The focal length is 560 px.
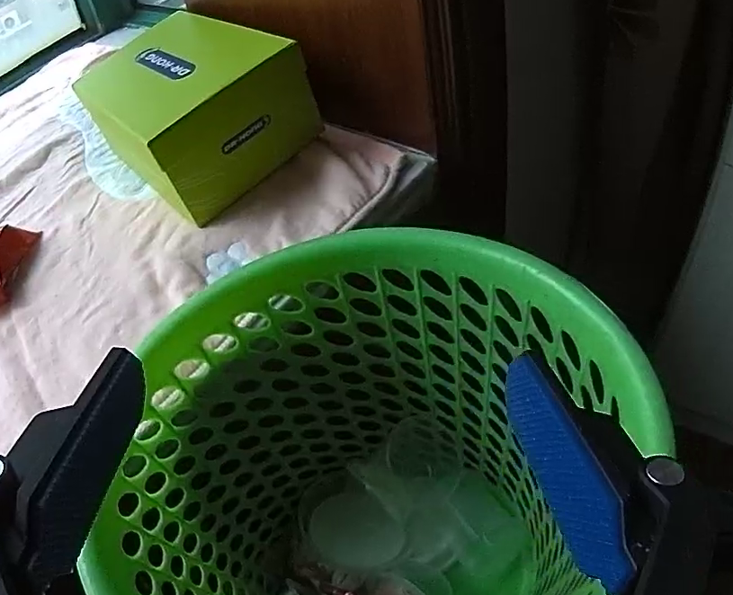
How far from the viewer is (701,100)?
21.60 inches

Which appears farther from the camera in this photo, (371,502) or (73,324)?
(371,502)

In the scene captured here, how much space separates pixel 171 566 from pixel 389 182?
299 millimetres

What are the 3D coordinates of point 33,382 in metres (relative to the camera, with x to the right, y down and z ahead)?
(-0.223, 0.066, 0.327)

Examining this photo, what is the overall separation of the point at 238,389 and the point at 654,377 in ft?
0.79

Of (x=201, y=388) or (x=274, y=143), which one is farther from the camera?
(x=274, y=143)

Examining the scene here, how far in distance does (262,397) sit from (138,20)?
2.533ft

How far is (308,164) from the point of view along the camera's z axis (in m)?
0.43

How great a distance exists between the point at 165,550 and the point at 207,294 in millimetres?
149

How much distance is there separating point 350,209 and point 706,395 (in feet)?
2.13

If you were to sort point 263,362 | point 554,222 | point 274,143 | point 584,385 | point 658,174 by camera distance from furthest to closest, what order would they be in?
point 554,222 > point 658,174 > point 274,143 > point 263,362 > point 584,385

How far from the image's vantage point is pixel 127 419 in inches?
3.84

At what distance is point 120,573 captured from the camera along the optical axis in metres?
0.21

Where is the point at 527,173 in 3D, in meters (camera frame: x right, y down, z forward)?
(0.172, -0.127, 0.562)

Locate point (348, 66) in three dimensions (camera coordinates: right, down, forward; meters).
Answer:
(-0.013, -0.180, 0.409)

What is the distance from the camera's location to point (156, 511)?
0.27m

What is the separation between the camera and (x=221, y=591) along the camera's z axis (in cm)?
29.4

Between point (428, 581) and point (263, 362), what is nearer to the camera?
point (263, 362)

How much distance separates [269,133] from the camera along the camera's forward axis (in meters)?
0.41

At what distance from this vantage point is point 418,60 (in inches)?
14.27

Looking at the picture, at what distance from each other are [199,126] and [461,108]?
0.19m

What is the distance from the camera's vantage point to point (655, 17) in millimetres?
492

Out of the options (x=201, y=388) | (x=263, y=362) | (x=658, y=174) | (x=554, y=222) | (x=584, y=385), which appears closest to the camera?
(x=584, y=385)
